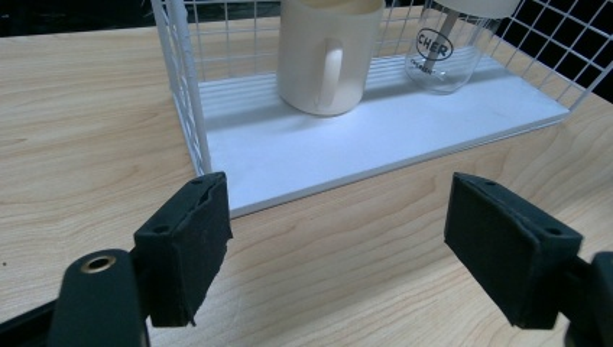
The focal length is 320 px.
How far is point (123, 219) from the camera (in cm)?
21.3
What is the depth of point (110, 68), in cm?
32.2
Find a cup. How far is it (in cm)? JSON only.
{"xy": [328, 26], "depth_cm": 22.3}
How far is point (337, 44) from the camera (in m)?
0.218
